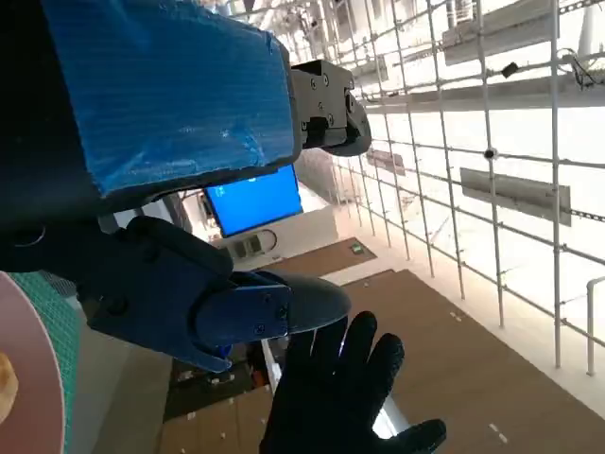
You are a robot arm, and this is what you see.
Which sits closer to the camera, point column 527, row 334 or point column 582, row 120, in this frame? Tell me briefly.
I'd say point column 582, row 120.

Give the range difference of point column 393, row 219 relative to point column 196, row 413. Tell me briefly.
by 2.28 meters

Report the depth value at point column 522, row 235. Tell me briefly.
That's 2.87 meters.

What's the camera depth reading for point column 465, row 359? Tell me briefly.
I'd say 2.49 meters.

